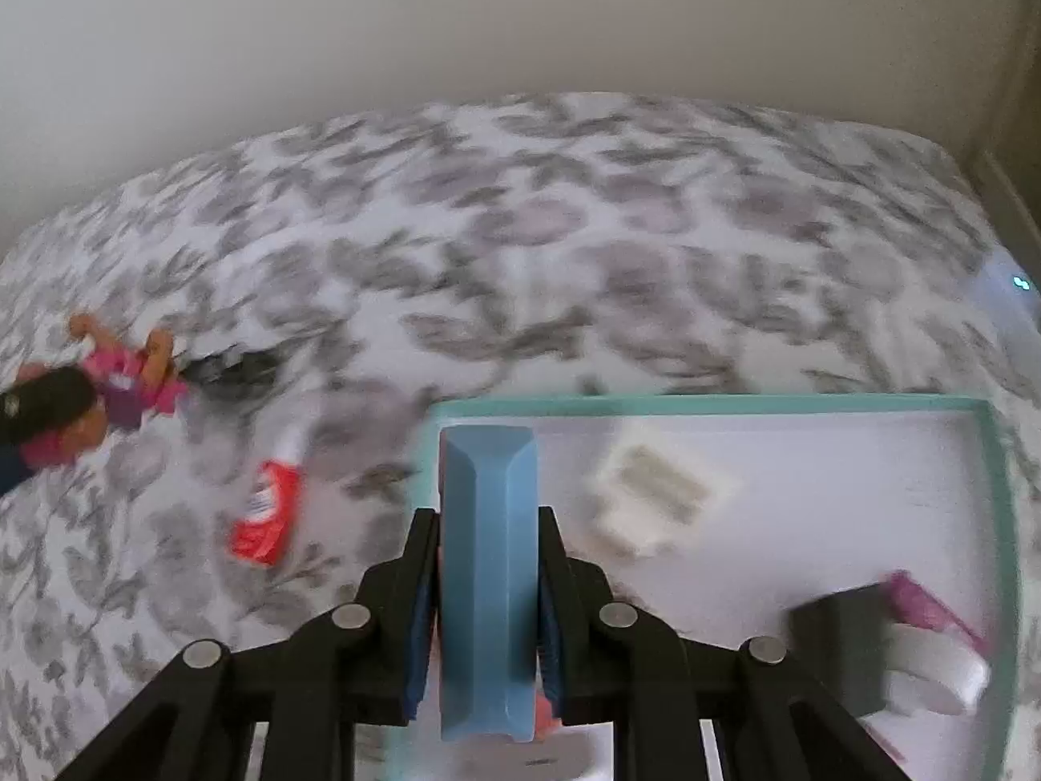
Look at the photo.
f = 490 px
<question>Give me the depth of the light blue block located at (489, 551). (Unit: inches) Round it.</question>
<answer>About 4 in.</answer>
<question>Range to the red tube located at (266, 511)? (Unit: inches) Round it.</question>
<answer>About 9 in.</answer>
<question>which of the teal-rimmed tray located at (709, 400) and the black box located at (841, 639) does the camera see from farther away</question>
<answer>The teal-rimmed tray, by depth.</answer>
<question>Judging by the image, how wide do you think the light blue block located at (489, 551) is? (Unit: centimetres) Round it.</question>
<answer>Looks like 2 cm.</answer>
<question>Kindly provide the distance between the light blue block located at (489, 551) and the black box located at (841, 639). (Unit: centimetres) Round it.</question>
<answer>About 14 cm apart.</answer>
